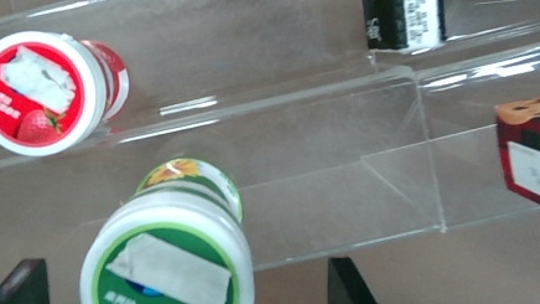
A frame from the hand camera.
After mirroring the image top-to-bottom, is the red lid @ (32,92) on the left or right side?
Left.

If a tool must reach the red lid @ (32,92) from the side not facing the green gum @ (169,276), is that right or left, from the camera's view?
Left.

